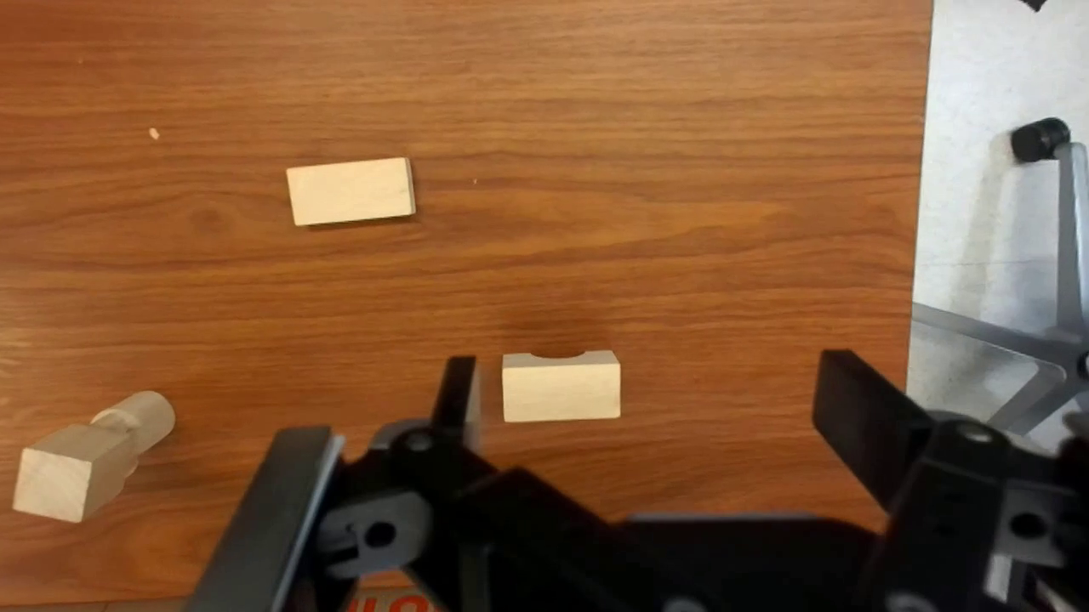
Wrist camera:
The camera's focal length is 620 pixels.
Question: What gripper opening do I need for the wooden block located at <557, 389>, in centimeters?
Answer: ~3.2 centimeters

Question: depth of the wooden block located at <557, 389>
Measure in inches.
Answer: ~12.7 inches

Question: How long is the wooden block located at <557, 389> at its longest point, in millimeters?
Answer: ~60 millimeters

